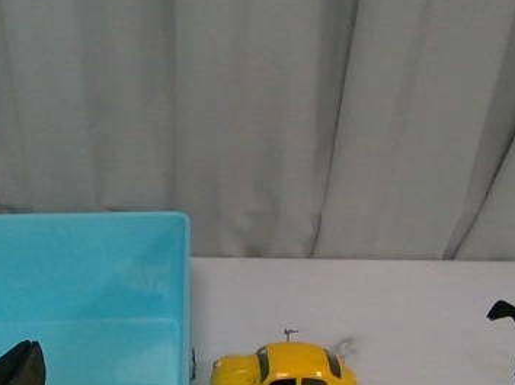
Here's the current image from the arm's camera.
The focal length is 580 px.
Is the toy seen at x=290, y=378 still farther away than 30 centimetres along the line the tool tip is pointing?
Options: No | Yes
No

In which lateral direction, left or right, does the toy seen at x=290, y=378 sit relative to the gripper?
Options: right | left
right

To get the toy seen at x=290, y=378 straight ahead of the gripper, up or down in its camera view?
Options: down | up
down

